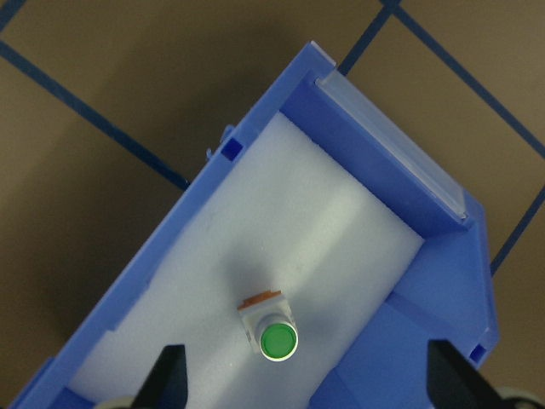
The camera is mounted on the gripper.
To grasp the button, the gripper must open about 1.1 inches.
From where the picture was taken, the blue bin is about 12.8 inches away.
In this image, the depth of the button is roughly 11.9 inches.
